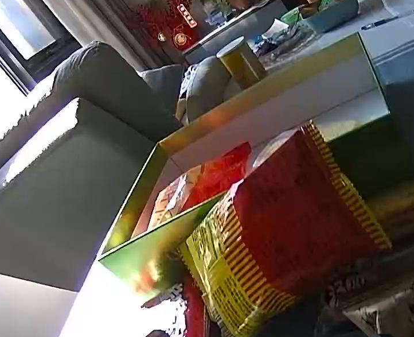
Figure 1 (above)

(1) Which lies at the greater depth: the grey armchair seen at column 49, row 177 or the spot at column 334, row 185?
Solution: The grey armchair seen at column 49, row 177, it's more distant.
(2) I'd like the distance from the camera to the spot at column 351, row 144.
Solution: Approximately 25.0 cm.
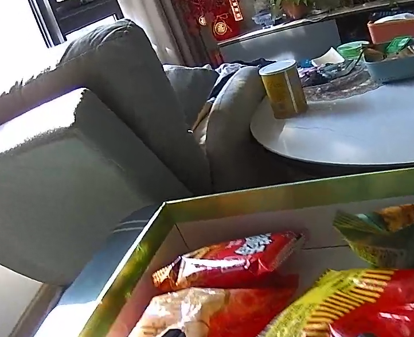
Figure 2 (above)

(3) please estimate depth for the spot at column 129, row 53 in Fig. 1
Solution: Its depth is about 237.0 cm.
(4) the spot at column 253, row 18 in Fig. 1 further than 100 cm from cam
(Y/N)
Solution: Y
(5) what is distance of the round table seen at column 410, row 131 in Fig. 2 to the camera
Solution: It's 66.7 cm away.
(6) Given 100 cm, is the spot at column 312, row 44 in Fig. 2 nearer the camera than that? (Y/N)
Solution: N
